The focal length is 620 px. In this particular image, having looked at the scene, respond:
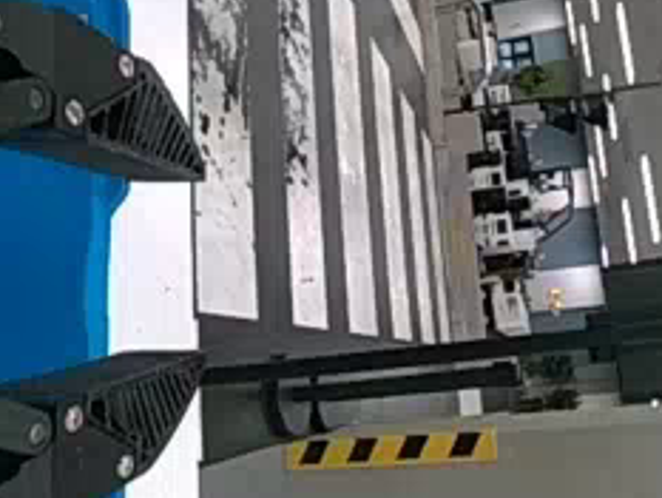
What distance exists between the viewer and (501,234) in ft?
30.48

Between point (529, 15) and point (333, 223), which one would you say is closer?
point (333, 223)

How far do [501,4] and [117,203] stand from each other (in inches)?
359.63

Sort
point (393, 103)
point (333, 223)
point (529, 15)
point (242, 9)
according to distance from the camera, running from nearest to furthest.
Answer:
point (242, 9)
point (333, 223)
point (393, 103)
point (529, 15)

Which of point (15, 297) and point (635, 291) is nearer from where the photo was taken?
point (15, 297)

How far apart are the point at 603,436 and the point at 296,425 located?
1135 mm

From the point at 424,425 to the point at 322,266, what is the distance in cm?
96.6

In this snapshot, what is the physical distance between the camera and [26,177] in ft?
1.00

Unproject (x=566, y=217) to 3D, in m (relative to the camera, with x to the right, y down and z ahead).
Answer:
(3.735, -0.498, 9.416)

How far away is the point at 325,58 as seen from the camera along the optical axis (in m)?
3.43

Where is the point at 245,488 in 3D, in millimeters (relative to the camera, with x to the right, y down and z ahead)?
(-272, 778, 2035)

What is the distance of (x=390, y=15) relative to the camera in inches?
209.57

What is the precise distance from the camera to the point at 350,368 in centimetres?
154.3

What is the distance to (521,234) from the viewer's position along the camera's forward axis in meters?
9.43

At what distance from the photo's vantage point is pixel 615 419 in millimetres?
2059

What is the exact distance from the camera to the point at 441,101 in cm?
709.9

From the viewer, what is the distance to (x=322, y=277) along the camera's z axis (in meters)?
3.00

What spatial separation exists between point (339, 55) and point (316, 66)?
504 mm

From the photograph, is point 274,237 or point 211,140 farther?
point 274,237

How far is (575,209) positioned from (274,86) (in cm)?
783.6

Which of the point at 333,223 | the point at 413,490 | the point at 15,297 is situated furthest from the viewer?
the point at 333,223

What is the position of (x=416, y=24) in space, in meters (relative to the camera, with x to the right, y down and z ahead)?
(0.924, -2.405, 6.584)

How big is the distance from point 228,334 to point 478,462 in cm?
96.6
